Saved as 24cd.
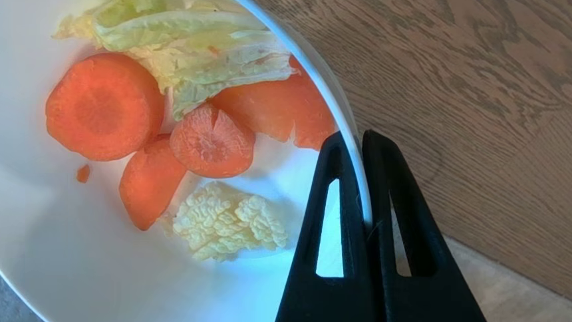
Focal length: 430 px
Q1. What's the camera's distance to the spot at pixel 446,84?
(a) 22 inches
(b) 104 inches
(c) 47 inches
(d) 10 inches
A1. a

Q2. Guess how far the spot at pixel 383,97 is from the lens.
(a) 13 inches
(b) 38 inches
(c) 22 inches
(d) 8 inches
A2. c

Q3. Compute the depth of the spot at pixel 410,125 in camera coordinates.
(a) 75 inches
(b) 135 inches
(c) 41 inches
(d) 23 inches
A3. d

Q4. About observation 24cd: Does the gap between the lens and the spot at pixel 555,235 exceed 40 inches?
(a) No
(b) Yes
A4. a

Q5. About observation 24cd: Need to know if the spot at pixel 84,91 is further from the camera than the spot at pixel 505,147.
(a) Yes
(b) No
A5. b

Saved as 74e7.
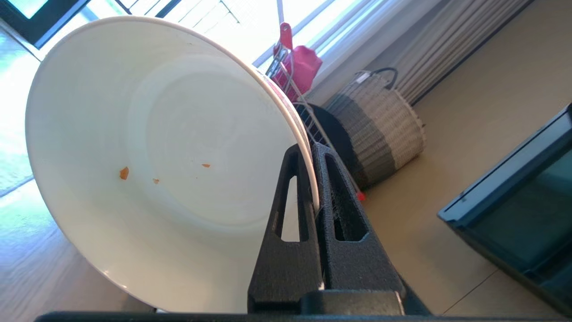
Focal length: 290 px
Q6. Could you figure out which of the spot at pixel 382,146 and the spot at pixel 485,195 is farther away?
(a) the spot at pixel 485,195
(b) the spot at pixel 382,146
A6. b

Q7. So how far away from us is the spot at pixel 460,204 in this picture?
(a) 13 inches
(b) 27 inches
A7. b

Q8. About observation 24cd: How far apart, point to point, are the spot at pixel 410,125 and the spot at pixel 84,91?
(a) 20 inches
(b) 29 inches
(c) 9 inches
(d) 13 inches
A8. a

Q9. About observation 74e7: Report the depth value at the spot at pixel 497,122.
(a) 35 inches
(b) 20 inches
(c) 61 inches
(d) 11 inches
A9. a

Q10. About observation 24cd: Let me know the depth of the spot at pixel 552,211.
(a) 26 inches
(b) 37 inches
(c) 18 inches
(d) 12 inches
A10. a

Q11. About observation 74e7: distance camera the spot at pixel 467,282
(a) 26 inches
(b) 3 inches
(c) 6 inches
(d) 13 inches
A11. a

